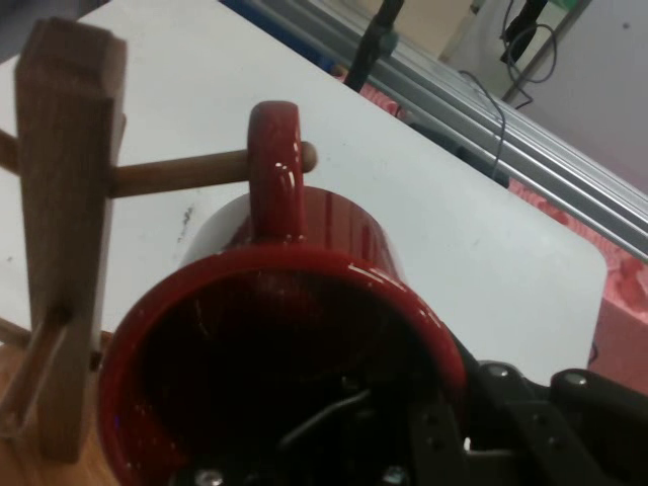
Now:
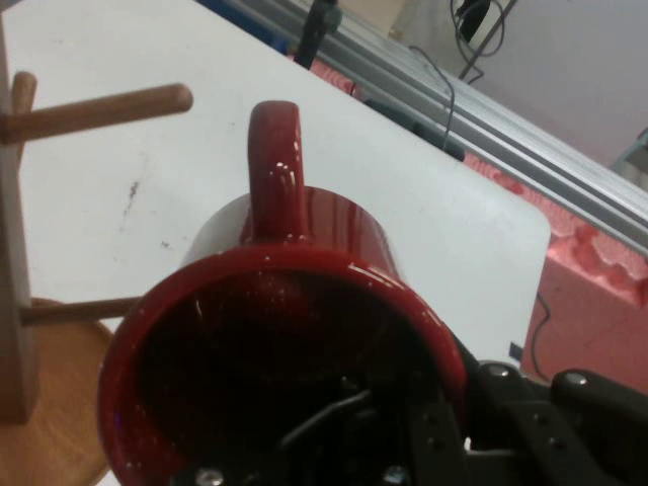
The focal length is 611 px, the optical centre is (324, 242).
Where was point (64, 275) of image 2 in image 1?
[116, 304]
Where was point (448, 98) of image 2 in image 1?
[498, 125]
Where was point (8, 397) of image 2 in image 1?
[63, 438]
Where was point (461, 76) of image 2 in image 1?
[505, 98]
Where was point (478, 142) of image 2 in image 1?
[527, 171]
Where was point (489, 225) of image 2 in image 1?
[544, 262]
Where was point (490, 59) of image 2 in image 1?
[540, 85]
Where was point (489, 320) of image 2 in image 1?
[546, 364]
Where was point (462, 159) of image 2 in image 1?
[507, 186]
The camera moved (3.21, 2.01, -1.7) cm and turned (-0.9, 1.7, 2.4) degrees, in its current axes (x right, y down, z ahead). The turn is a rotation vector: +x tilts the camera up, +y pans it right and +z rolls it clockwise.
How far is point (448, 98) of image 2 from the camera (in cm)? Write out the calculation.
Match in image 1: (498, 125)
Lens distortion: small
With the camera's turn undone = (498, 125) rotated by (0.9, -1.7, -2.4) degrees = (474, 109)
Shift in x = 474 - 448 = 26 px
Pixels from centre = 474 - 324 = 150 px
Depth = (focal length * move right - pixels from centre * move ahead) / shift = (611 * 3.21 - 150 * (-1.7)) / 26 = (1961.31 - (-255)) / 26 = 2216.31 / 26 = 85.2 cm
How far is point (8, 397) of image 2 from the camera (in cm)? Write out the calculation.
Match in image 1: (63, 438)
Lens distortion: small
With the camera's turn undone = (63, 438) rotated by (0.9, -1.7, -2.4) degrees = (51, 441)
Shift in y = 441 - 397 = 44 px
Pixels from centre = 441 - 242 = 199 px
Depth = (focal length * move down - pixels from centre * move ahead) / shift = (611 * 2.01 - 199 * (-1.7)) / 44 = (1228.11 - (-338.3)) / 44 = 1566.41 / 44 = 35.6 cm
